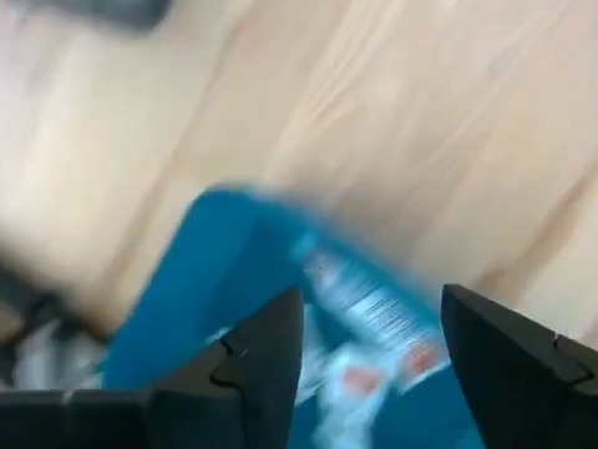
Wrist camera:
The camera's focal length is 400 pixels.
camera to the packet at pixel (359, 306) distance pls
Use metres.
0.211m

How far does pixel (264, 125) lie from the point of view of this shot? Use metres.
0.218m

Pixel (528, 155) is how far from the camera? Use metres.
0.181m

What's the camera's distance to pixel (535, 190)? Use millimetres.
183mm

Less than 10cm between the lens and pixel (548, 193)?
no

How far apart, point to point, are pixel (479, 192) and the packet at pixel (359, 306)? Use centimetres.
8.4cm

